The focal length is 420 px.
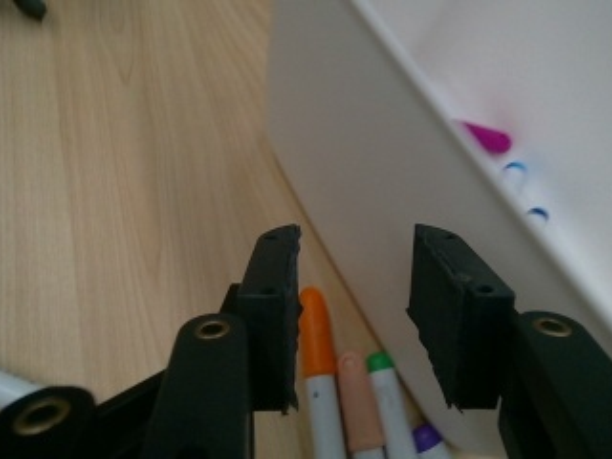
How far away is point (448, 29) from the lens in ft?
0.963

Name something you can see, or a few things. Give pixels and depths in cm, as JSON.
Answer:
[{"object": "bin wall", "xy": [375, 182], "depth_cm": 16.2}, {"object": "orange marker", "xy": [318, 356], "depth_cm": 21.0}]

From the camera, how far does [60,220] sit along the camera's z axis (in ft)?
0.766

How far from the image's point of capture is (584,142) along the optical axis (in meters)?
0.258

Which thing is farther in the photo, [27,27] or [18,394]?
[27,27]

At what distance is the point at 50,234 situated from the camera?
22.9 centimetres

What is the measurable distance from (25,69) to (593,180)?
37.5 centimetres

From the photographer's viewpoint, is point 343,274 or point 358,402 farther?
point 343,274

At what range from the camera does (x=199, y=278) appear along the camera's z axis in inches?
9.15

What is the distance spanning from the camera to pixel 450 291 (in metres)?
0.076

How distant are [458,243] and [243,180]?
195 millimetres

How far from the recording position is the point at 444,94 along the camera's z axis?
32.2cm

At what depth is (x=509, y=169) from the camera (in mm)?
289

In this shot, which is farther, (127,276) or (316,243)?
(316,243)

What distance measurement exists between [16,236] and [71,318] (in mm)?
57

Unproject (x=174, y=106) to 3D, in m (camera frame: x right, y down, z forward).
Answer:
(-0.088, -0.083, 0.283)

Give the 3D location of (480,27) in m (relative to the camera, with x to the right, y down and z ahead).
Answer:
(0.122, -0.140, 0.283)

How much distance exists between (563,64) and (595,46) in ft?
0.065
